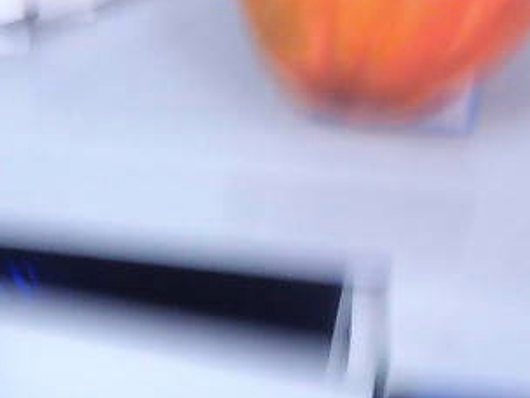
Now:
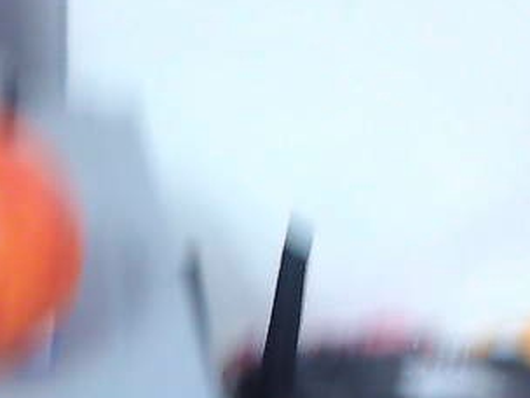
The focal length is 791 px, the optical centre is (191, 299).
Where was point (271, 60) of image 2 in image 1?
out of view
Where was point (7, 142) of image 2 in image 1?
out of view
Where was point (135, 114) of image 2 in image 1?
out of view
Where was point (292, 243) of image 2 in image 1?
out of view
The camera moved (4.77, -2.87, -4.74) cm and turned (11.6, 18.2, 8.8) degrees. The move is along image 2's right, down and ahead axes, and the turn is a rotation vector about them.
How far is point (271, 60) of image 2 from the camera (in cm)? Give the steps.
Match in image 1: out of view, so can't triangulate
Estimated depth ≈ 58.1 cm
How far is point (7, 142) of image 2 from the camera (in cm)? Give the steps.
Match in image 1: out of view, so can't triangulate
Estimated depth ≈ 24.0 cm
